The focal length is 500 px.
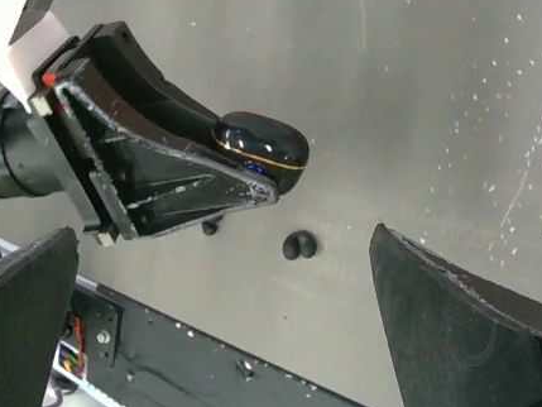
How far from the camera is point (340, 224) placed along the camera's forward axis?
0.387 meters

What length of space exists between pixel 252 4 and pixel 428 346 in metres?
0.369

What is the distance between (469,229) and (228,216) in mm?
201

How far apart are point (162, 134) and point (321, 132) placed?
176mm

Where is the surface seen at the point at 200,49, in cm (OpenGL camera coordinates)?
(-6.6, 14.3, -45.0)

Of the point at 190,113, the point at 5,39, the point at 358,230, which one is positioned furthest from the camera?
the point at 358,230

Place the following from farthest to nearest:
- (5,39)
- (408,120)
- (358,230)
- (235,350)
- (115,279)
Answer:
1. (115,279)
2. (235,350)
3. (358,230)
4. (408,120)
5. (5,39)

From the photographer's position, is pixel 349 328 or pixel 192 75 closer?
pixel 349 328

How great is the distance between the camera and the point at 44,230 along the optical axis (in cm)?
60.5

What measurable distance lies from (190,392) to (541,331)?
445 mm

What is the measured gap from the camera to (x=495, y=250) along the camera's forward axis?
32.9cm

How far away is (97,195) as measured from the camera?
0.827 feet

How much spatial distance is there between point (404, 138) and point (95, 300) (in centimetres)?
37.6

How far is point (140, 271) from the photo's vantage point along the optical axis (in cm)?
51.2

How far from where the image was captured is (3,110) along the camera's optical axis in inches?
10.00

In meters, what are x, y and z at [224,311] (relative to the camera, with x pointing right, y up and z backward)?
(-0.043, -0.098, -0.455)

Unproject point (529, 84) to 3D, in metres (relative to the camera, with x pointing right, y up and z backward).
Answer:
(0.160, 0.074, -0.311)

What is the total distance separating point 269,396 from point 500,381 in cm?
37.4

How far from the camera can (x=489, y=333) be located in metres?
0.087

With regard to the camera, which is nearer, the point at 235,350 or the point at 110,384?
the point at 235,350

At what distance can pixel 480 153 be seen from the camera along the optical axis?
0.330 metres

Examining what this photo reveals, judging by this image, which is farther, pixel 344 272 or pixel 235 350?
pixel 235 350

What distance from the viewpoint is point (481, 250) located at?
33.4 centimetres
